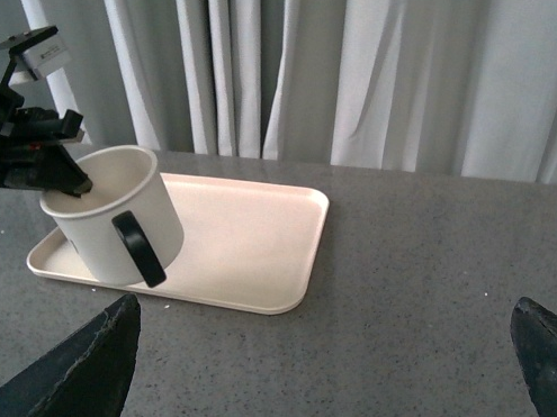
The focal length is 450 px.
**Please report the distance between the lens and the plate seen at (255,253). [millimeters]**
499 mm

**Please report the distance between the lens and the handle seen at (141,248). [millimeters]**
344 mm

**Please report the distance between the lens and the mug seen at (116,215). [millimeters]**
343 mm

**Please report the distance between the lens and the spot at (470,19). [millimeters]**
541 mm

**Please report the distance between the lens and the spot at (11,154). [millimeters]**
333 mm

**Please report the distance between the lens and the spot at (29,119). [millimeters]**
336 mm

